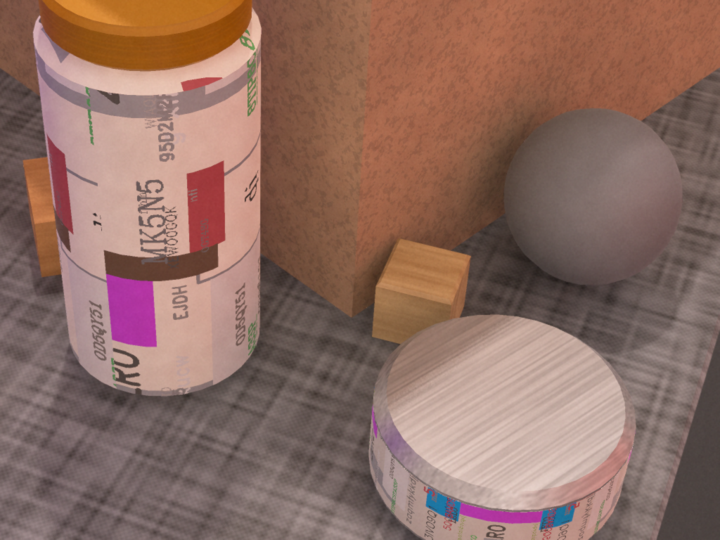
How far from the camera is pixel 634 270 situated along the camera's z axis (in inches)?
21.05

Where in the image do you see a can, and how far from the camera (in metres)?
(499, 432), 0.454 metres

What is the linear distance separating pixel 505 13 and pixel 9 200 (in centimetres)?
21.4

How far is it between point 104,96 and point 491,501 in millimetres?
166

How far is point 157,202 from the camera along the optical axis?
1.445ft

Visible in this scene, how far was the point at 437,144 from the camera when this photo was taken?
52.2cm

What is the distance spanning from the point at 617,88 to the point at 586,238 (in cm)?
11.4

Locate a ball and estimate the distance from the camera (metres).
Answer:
(593, 196), 0.514 metres

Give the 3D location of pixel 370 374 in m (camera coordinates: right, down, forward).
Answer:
(0.004, 0.037, 0.519)

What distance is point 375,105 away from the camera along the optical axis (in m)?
0.48

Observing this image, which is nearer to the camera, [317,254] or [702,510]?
[317,254]

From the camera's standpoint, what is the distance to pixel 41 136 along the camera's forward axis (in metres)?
0.61

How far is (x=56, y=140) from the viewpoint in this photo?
441 millimetres

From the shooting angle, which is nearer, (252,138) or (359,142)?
(252,138)

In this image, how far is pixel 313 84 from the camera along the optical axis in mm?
490

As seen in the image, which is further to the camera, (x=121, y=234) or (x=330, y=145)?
(x=330, y=145)

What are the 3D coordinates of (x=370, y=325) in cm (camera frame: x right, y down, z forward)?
(0.4, 2.1, 53.8)

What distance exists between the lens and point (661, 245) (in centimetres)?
53.2

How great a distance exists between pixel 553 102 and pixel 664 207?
7.4cm
